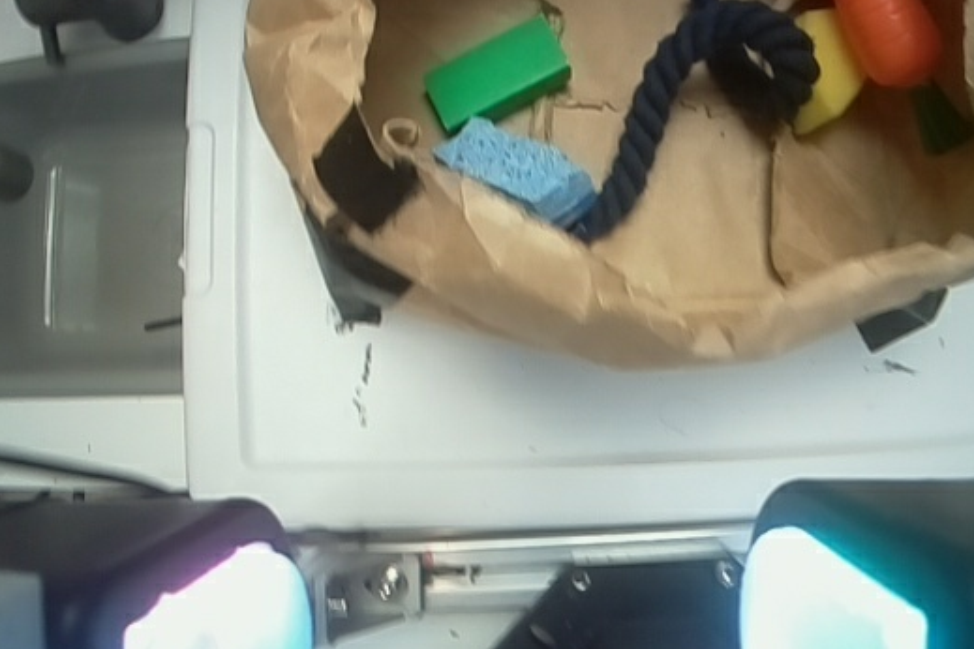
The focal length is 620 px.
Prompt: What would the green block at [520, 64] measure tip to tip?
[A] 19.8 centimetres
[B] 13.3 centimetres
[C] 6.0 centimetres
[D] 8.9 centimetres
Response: C

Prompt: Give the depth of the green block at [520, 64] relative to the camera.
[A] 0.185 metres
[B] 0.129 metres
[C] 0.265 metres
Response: C

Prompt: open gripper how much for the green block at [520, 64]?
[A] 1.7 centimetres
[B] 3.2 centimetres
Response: B

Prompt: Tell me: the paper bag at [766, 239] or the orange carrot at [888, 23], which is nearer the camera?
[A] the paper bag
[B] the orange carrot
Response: B

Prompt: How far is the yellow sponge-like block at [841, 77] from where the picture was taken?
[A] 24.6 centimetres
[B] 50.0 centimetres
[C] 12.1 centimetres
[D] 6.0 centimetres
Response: A

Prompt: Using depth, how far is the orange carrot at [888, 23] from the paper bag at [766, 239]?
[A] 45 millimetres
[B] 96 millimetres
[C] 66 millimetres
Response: B

